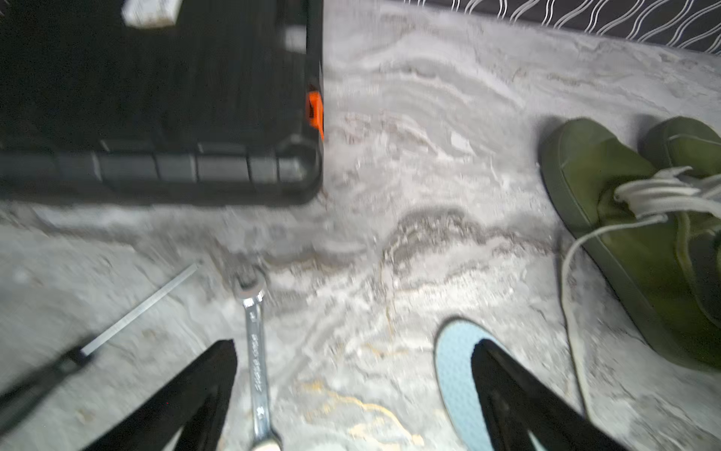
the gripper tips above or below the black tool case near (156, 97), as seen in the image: below
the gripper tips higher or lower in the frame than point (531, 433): higher
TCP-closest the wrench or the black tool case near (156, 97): wrench
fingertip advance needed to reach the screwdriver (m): 0.096
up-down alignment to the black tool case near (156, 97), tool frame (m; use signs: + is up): 0.075
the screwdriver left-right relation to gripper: left
